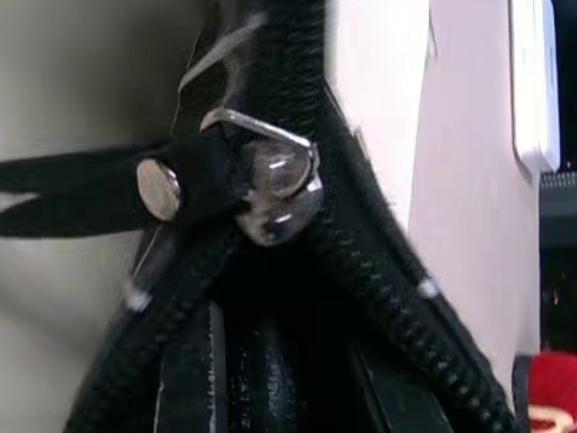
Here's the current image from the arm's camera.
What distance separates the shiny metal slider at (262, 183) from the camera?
0.067 metres, roughly.
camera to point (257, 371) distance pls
Roughly 0.073 metres.
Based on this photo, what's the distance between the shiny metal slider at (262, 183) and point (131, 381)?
Estimated: 0.028 metres.
